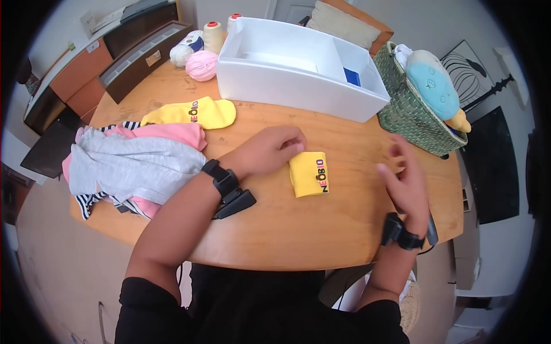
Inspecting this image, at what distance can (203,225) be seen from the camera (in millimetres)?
265

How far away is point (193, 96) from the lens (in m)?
0.356

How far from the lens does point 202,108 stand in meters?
0.343

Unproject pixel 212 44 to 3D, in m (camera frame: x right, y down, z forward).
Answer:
(-0.153, -0.334, 0.348)

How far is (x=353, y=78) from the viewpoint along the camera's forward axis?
0.377m

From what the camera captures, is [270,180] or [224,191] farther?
[270,180]

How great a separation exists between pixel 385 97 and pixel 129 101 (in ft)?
2.067

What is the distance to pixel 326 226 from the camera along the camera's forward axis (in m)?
0.333

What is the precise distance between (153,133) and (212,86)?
195 mm

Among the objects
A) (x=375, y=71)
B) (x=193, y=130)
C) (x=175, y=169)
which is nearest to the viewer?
(x=175, y=169)

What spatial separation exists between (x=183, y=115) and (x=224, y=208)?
212 mm

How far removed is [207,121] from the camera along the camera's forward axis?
33.8 cm

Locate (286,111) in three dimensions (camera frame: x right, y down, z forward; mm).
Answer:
(35, -141, 386)

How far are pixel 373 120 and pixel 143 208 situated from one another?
0.584 metres

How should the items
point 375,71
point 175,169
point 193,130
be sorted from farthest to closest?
point 375,71
point 193,130
point 175,169

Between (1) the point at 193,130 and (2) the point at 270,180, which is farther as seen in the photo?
(2) the point at 270,180

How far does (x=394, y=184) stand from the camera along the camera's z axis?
0.250 m

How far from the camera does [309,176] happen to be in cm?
33.2

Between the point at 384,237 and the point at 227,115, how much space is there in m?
0.411

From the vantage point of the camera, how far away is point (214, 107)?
0.344m

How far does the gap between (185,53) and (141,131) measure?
0.237 meters

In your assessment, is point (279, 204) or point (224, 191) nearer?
point (224, 191)

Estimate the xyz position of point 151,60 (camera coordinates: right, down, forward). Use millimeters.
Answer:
(-324, -304, 320)
